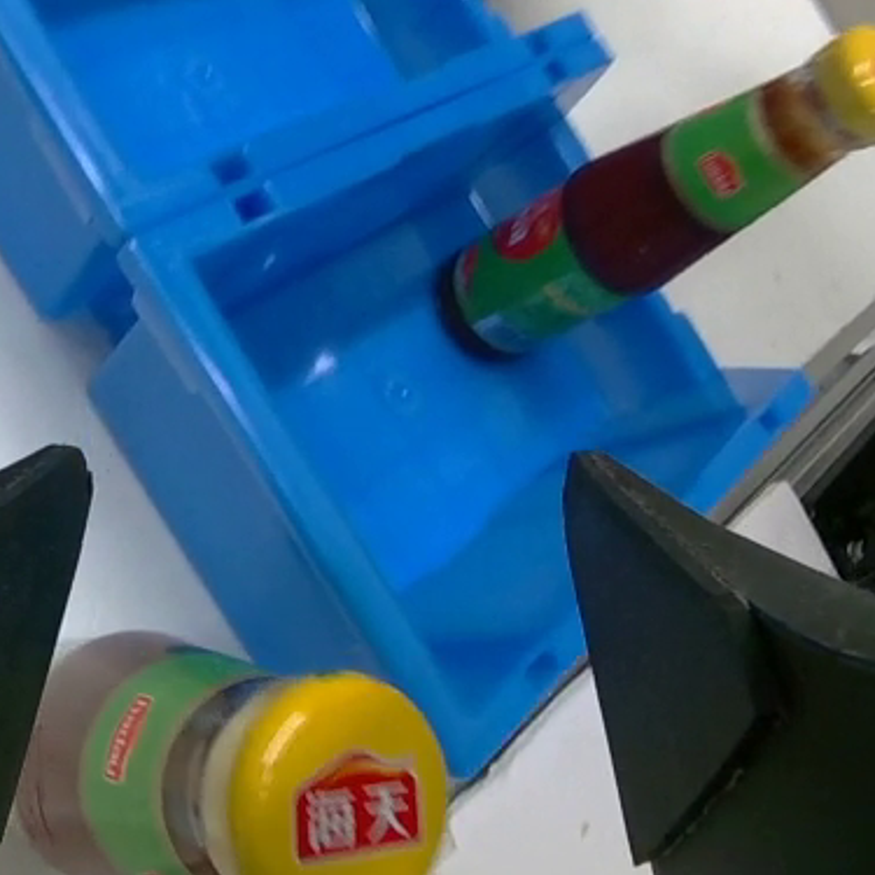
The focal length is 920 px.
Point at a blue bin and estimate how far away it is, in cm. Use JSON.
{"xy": [197, 54], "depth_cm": 37.4}
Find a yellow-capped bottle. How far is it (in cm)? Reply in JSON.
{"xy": [187, 771], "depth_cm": 13.4}
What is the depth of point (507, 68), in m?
0.297
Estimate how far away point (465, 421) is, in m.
0.386
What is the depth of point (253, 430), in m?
0.221
